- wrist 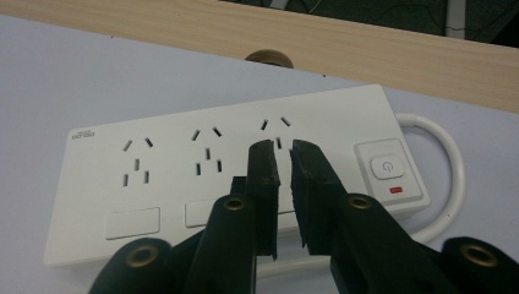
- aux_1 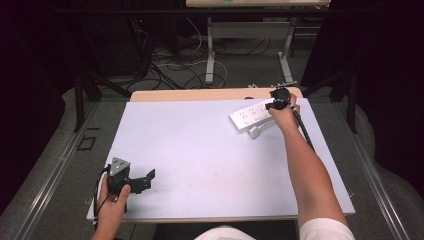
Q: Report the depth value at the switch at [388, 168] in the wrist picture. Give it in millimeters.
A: 150 mm
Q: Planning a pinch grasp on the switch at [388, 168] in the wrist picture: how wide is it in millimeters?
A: 12 mm
